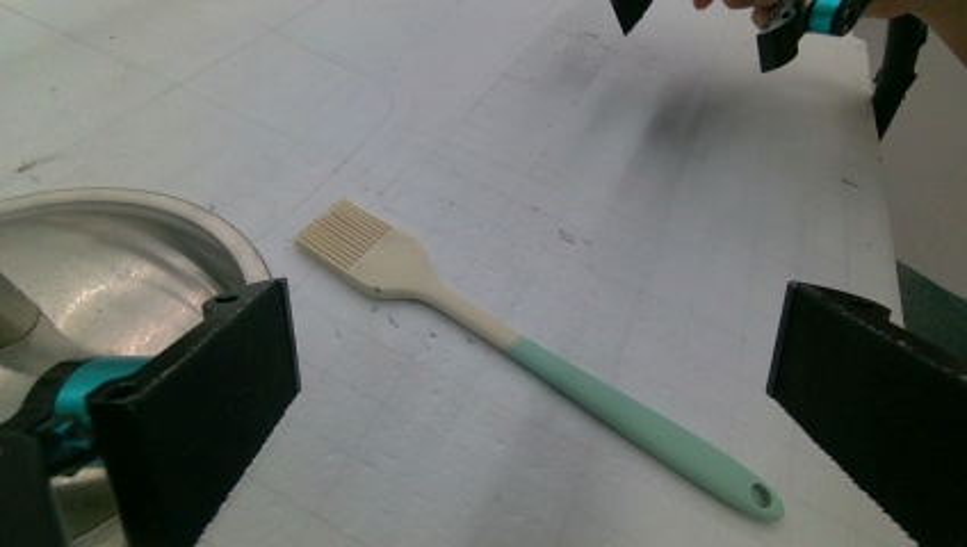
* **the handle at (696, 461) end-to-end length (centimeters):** 11
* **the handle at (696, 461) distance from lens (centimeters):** 17
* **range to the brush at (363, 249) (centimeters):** 20
